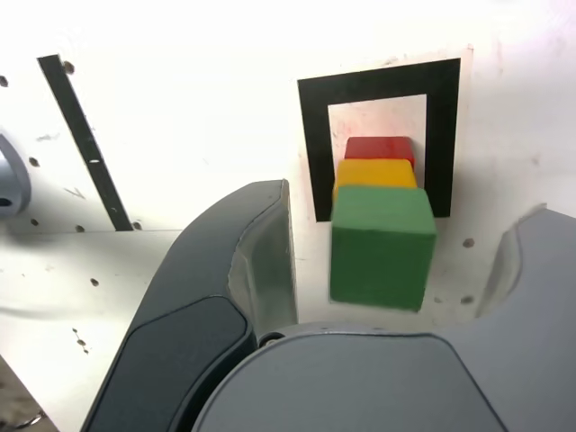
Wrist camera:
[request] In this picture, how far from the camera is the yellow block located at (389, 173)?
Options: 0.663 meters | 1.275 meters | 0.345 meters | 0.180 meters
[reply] 0.180 meters
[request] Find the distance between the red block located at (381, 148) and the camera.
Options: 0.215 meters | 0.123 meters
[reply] 0.215 meters
